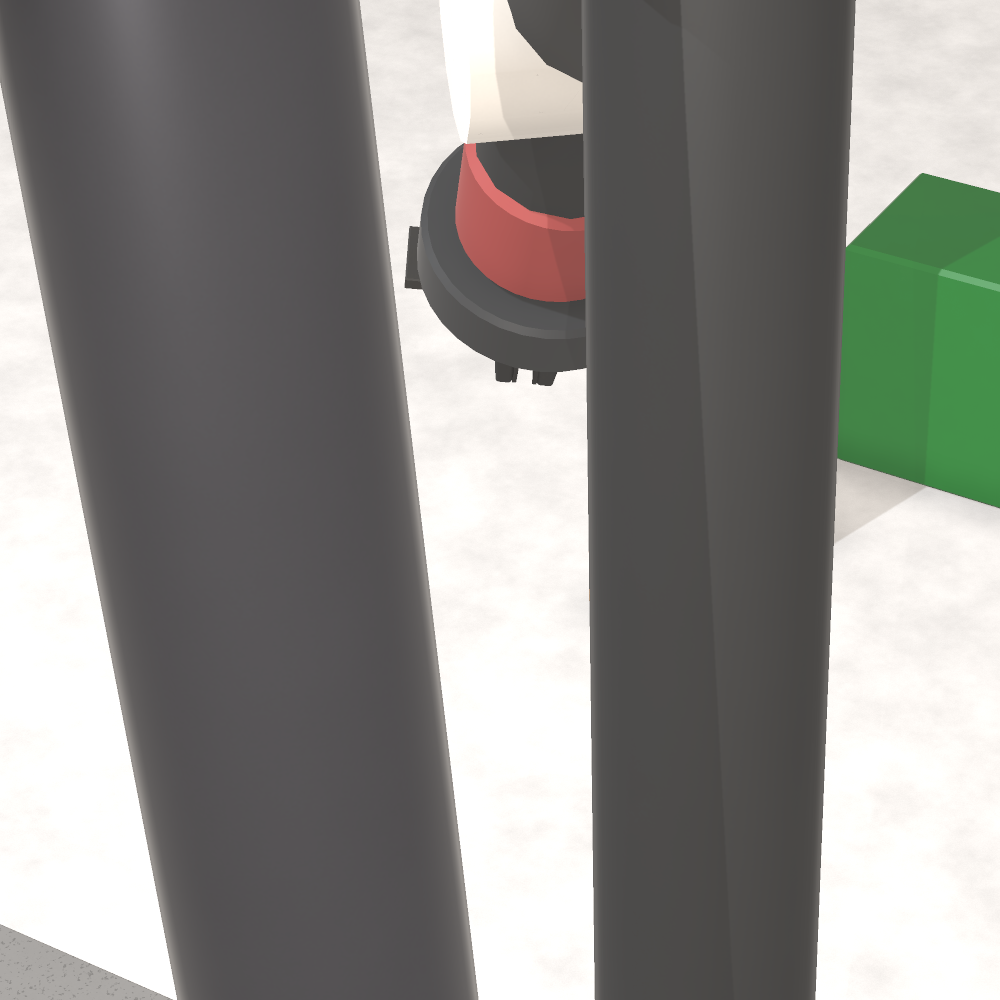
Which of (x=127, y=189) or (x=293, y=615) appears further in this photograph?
(x=293, y=615)

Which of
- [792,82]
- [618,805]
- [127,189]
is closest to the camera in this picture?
[127,189]

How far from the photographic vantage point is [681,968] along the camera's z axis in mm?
769

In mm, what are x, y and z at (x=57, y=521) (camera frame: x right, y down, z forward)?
(-370, 18, 2586)

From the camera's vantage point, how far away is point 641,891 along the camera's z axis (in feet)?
2.50

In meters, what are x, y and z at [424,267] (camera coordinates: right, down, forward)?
(-0.024, -0.075, 0.996)

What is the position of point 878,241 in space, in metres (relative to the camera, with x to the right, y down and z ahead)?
(0.308, -0.210, 2.515)

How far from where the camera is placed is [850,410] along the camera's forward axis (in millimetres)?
2595

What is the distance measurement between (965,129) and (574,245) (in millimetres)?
2228

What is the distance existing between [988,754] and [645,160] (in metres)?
1.71

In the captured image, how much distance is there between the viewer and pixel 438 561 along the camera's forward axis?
8.288 ft

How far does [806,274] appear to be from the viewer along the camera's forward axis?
66.6 cm

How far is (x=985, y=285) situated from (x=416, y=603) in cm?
197.6

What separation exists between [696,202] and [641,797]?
165 millimetres

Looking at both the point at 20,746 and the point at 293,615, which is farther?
the point at 20,746

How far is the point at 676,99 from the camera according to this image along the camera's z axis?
637mm

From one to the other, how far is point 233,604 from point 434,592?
198.3 cm

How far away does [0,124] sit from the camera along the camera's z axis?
3172mm

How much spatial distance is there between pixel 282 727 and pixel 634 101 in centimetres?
18.1

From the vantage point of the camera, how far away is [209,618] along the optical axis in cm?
51.2

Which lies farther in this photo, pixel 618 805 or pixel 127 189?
pixel 618 805

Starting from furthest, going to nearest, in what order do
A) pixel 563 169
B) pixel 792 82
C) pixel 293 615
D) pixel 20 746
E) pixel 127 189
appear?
pixel 20 746 → pixel 563 169 → pixel 792 82 → pixel 293 615 → pixel 127 189

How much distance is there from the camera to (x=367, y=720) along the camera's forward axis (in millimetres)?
531
